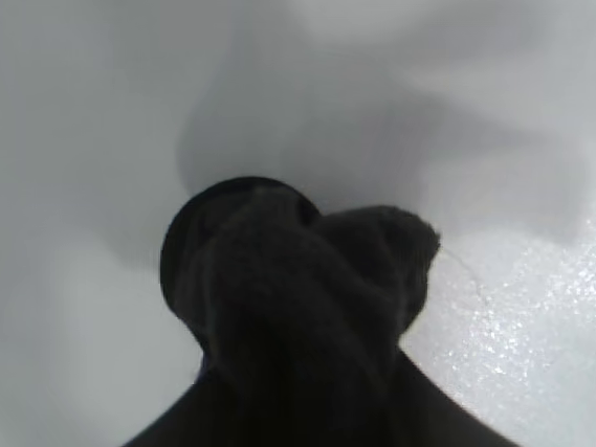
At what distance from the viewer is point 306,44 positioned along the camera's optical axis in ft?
0.455

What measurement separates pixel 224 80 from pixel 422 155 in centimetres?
5.6

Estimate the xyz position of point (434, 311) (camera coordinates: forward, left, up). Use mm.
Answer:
(157, -40, -26)

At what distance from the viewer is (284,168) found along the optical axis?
0.146m

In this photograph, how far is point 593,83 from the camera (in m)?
0.135

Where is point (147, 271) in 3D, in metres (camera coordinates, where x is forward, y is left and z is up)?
(0.164, 0.046, -0.015)

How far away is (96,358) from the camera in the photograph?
0.177m

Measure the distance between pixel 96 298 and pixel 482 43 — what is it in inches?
5.25

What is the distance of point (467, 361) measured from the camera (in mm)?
161

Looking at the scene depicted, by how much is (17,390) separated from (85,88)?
0.353 feet

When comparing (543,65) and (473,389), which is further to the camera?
(473,389)

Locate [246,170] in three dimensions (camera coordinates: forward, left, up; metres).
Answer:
(0.147, 0.014, 0.015)

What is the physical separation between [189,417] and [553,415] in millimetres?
127

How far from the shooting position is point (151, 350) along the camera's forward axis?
6.82 inches

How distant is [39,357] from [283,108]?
0.383ft

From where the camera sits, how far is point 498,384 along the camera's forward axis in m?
0.161

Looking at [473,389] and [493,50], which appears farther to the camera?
[473,389]

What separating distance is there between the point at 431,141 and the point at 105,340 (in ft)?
0.388

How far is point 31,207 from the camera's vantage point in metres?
0.162

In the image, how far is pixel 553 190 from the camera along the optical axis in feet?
0.470
